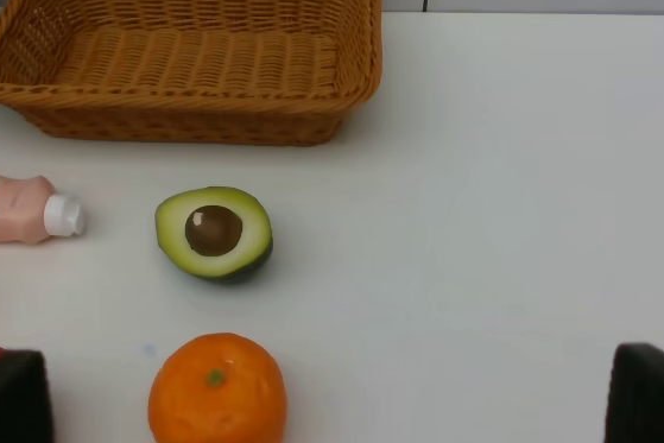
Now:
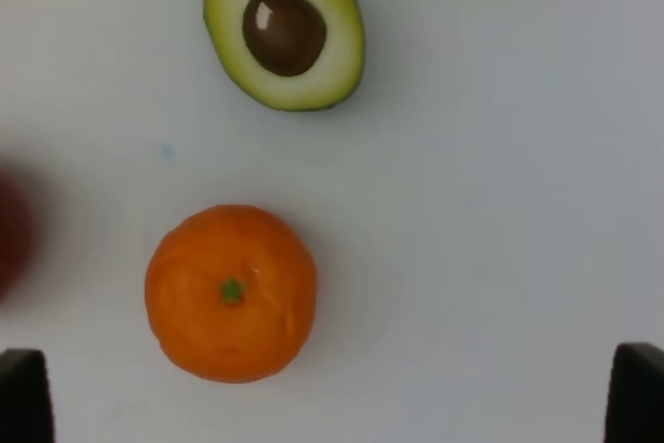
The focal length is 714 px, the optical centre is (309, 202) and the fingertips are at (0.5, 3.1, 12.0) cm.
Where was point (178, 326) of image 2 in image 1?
[180, 414]
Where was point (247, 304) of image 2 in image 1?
[229, 382]
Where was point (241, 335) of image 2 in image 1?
[230, 404]
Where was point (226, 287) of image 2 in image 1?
[210, 376]
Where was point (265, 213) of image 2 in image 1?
[228, 333]
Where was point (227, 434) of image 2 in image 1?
out of view
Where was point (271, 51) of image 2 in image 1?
[207, 243]
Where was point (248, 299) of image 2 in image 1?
[229, 379]
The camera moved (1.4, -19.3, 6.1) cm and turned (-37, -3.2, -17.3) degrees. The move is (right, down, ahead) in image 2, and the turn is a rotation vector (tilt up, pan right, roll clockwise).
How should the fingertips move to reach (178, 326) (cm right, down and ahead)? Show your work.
Match in image 1: (180, 414)
Lens distortion: small
Without the rotation = (180, 414) rotated by (37, 3.2, 17.3) degrees = (232, -102)
Shift in y = -102 − 326 = -428 px
Pixels from centre = -102 − 202 = -304 px
Depth = (focal length × move down − pixels from centre × move ahead) ÷ shift = (714 × (-19.3) − (-304) × 6.1) ÷ (-428) = (-13780.2 − (-1854.4)) ÷ (-428) = -11925.8 ÷ (-428) = 27.9 cm
Right of the camera = (x − centre x) × depth ÷ focal length = (178 − 309) × 27.9 ÷ 714 = -5.1 cm
Down from the camera = (y − centre y) × depth ÷ focal length = (326 − 202) × 27.9 ÷ 714 = 4.8 cm
From the fingertips = (right, down, depth) − fingertips = (-5.1, 4.8, 27.9) − (0.5, 3.1, 12.0) = (-5.6, 1.7, 15.9) cm
Would closing now pinch that exact spot? no
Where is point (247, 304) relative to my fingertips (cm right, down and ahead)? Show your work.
Match in image 1: (229, 382)
Lens distortion: small
Without the rotation = (229, 382) rotated by (37, 3.2, 17.3) degrees = (288, -120)
Shift in y = -120 − 304 = -424 px
Pixels from centre = -120 − 202 = -322 px
Depth = (focal length × move down − pixels from centre × move ahead) ÷ shift = (714 × (-19.3) − (-322) × 6.1) ÷ (-424) = (-13780.2 − (-1964.2)) ÷ (-424) = -11816 ÷ (-424) = 27.9 cm
Right of the camera = (x − centre x) × depth ÷ focal length = (247 − 309) × 27.9 ÷ 714 = -2.4 cm
Down from the camera = (y − centre y) × depth ÷ focal length = (304 − 202) × 27.9 ÷ 714 = 4.0 cm
From the fingertips = (right, down, depth) − fingertips = (-2.4, 4.0, 27.9) − (0.5, 3.1, 12.0) = (-2.9, 0.9, 15.9) cm
Would closing now pinch that exact spot? no
